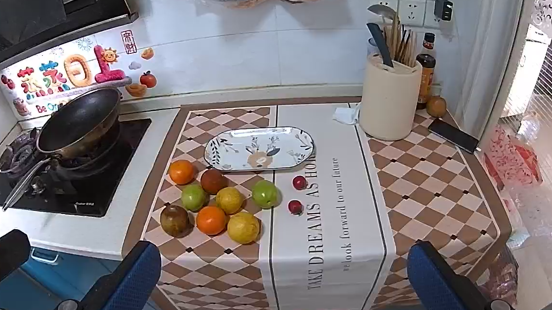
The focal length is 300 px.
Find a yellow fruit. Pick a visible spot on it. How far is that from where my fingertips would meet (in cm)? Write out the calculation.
Where the fingertips would meet: at (285, 240), depth: about 12.9 cm
Yellow fruit: at (244, 225), depth: about 55.8 cm
Ahead = object depth - fingertip depth = 55.8 - 12.9 = 42.9 cm
Right of the fingertips: about -7.7 cm
Down from the fingertips: about 9.3 cm
Straight-line distance = sqrt(ahead^2 + right^2 + down^2) = sqrt(42.9^2 + (-7.7)^2 + 9.3^2) = 44.6 cm
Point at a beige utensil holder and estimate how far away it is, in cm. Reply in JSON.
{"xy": [391, 91], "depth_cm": 68.2}
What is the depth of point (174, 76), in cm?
90.5
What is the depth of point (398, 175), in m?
0.685
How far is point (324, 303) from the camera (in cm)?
67.7
